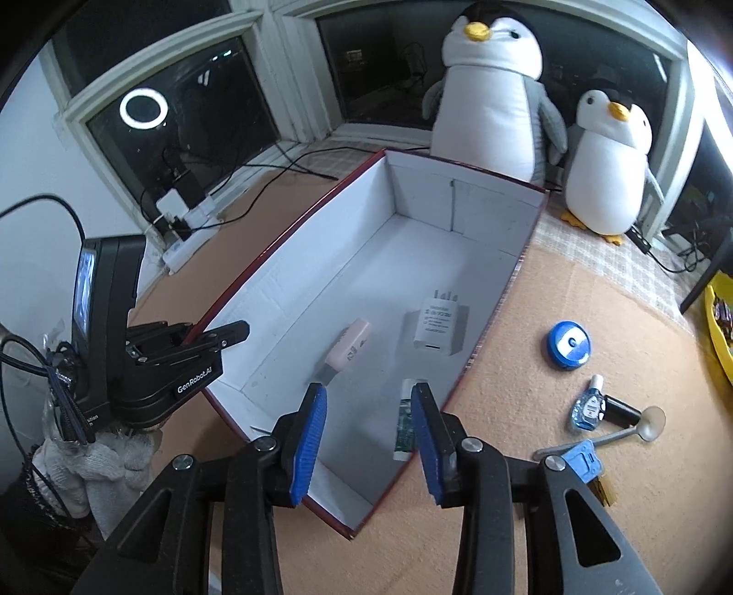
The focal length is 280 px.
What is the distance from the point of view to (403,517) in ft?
0.619

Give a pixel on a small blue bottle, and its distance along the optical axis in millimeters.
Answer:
(589, 405), 185 millimeters

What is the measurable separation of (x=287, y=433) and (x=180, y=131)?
0.596 meters

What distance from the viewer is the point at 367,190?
29.8 centimetres

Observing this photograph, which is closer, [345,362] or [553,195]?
[345,362]

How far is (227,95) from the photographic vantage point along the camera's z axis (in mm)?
399

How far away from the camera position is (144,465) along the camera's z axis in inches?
5.26

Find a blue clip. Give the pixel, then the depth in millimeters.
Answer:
(582, 462), 162 millimeters

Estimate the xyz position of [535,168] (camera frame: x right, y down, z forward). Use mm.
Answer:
(227, -202, 293)

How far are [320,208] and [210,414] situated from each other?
0.247 meters

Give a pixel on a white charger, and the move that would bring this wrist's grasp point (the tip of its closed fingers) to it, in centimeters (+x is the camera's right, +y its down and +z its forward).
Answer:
[437, 325], offset (6.1, -3.0, 11.8)

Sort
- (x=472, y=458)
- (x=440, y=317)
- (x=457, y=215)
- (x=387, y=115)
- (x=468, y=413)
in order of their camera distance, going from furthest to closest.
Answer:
(x=387, y=115)
(x=457, y=215)
(x=440, y=317)
(x=468, y=413)
(x=472, y=458)

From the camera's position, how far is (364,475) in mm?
212

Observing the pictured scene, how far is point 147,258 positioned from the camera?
0.390 meters

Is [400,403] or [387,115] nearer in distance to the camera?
[400,403]

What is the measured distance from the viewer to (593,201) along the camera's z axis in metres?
0.256

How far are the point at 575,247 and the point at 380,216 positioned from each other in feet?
0.878

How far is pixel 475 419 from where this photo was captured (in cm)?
22.1

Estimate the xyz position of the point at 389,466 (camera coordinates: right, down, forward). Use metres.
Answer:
(0.018, 0.124, 0.213)

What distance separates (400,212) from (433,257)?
0.306 ft

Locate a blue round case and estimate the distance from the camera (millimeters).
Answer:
(567, 345), 221 millimeters

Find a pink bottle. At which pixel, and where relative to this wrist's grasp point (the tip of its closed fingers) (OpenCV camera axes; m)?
(349, 343), offset (-0.018, -0.013, 0.131)
